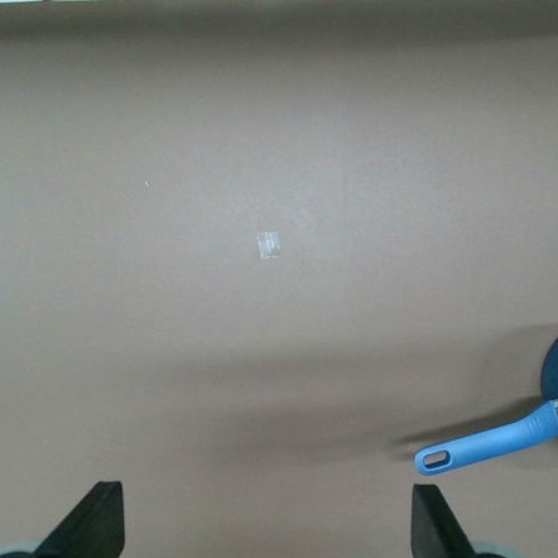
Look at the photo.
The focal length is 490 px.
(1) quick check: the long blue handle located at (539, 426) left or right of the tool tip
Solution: right
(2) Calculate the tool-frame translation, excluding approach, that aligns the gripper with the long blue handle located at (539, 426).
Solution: right 0.256 metres / down 0.088 metres
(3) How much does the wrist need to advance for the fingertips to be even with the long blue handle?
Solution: roughly 0.331 metres
